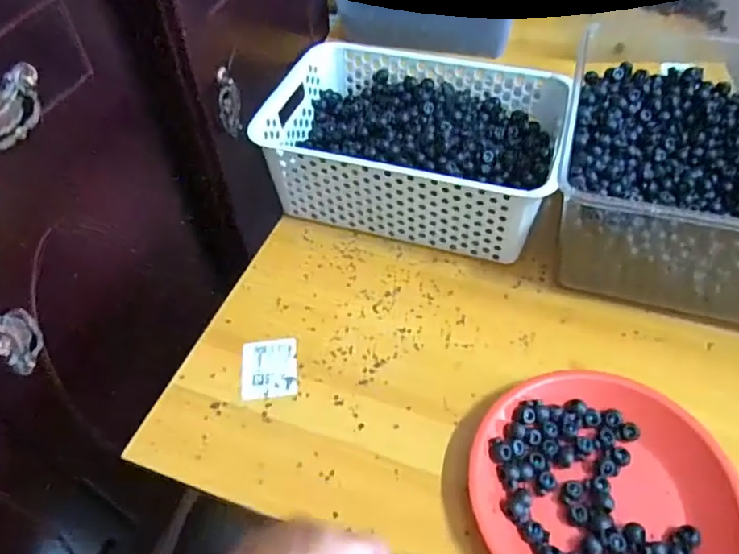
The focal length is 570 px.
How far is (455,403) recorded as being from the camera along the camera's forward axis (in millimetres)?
499

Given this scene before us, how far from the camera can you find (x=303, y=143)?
67.4 cm

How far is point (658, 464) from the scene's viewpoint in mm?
448

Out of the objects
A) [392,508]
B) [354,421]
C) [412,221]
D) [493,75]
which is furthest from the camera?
[493,75]

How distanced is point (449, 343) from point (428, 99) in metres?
0.282

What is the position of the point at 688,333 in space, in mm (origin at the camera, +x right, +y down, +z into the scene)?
(294, 52, 528)

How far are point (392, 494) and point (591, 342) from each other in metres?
0.235

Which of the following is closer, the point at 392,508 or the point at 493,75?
the point at 392,508

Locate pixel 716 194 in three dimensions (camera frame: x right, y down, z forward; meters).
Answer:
(0.360, -0.086, 0.594)

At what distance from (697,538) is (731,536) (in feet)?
0.070

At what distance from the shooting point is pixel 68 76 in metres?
0.499

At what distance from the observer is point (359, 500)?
450mm

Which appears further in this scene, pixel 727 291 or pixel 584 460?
pixel 727 291

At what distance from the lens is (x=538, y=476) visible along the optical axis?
44.5 cm

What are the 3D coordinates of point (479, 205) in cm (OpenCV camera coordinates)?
(10.3, -6.7, 53.8)

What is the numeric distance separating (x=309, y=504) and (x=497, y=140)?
414 mm

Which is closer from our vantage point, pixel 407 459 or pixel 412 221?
pixel 407 459

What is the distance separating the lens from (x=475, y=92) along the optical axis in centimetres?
66.6

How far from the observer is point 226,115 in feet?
2.293

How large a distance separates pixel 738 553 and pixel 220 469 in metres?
0.385

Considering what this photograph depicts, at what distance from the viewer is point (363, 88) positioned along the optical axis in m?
0.708

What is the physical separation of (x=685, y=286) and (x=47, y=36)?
0.586 metres

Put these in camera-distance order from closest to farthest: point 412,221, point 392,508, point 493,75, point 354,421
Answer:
point 392,508 < point 354,421 < point 412,221 < point 493,75
